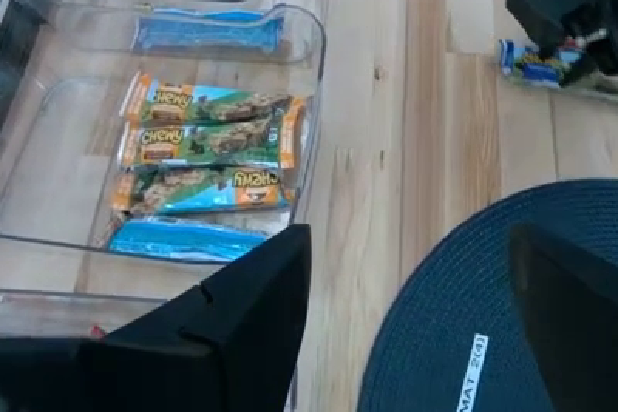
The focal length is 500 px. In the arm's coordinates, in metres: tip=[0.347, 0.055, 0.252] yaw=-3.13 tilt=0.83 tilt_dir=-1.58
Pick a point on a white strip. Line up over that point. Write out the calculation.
White strip: at (479, 347)
Where the gripper would land: (378, 364)
Offset right in the picture ≈ 0.069 m
Offset up in the picture ≈ 0.011 m
Picture right, in the arm's axes = (cos(yaw), sin(yaw)) = (cos(-3.13), sin(-3.13)) = (-1.000, -0.012)
Picture up, in the arm's axes = (-sin(yaw), cos(yaw)) = (0.012, -1.000)
Move = offset right × picture right + offset up × picture up = 0.069 × (-1.000, -0.012) + 0.011 × (0.012, -1.000) = (-0.069, -0.012) m
New position = tip + move = (0.347, 0.055) + (-0.069, -0.012) = (0.278, 0.043) m
Length of the move = √((-0.069)² + (-0.012)²) = 0.070 m
Already lined up (within 0.02 m)? 0.070 ≥ 0.02, so no
